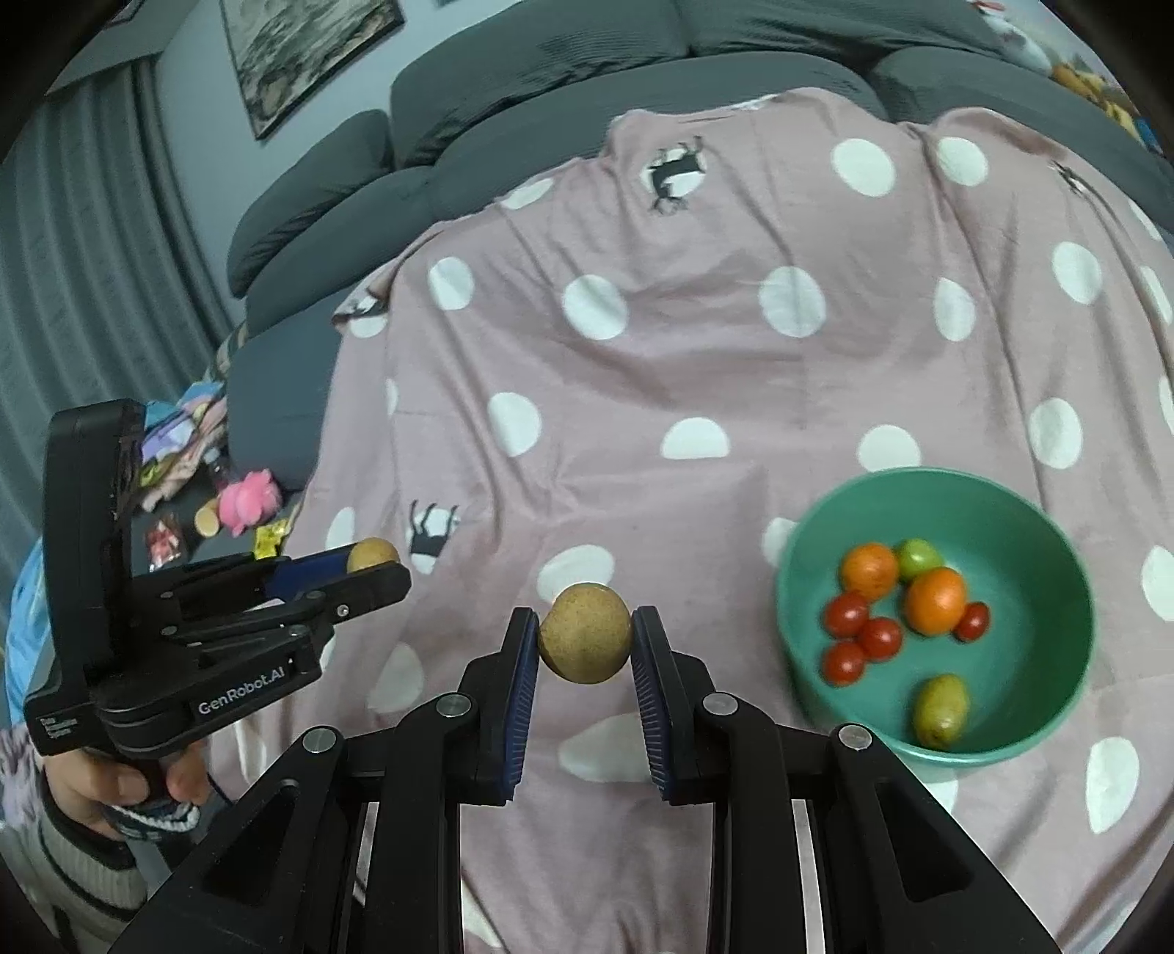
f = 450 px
1. need width of the yellow-green fruit at pixel (x=585, y=637)
Round it. Write numbers in words.
two centimetres
2. Roughly how far is the yellow-green fruit at pixel (x=585, y=637) from the blanket at pixel (x=613, y=376) in the actual scene? Round it. Write numbers in words.
forty centimetres
3. For this image, determine the depth of the yellow-green fruit at pixel (x=585, y=637). Round it. Write numbers in words.
eleven centimetres
